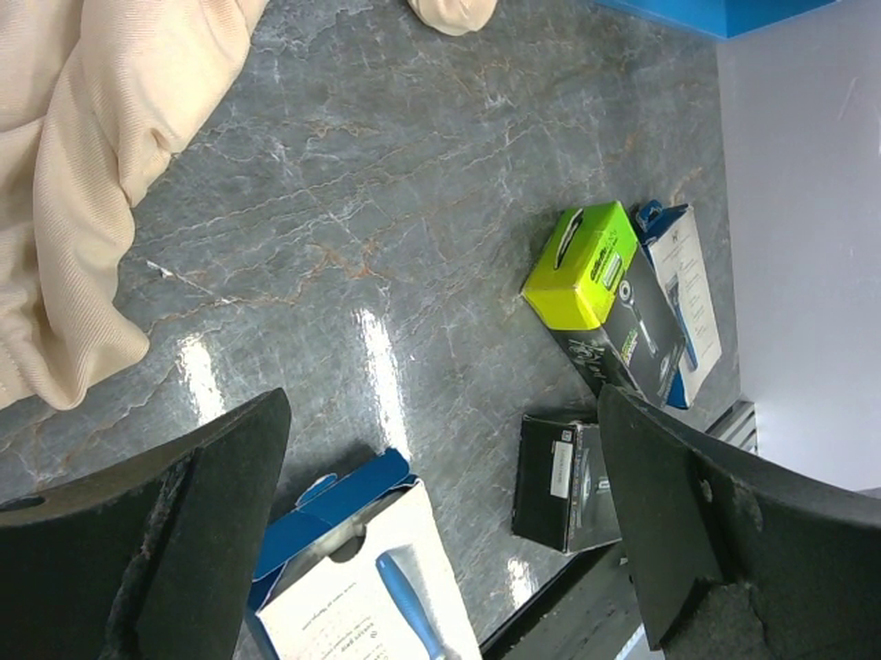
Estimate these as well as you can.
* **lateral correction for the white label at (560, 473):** right
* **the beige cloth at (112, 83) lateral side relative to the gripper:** left
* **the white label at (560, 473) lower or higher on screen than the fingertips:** lower
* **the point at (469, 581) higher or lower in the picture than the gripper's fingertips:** lower
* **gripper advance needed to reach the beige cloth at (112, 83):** 12 cm
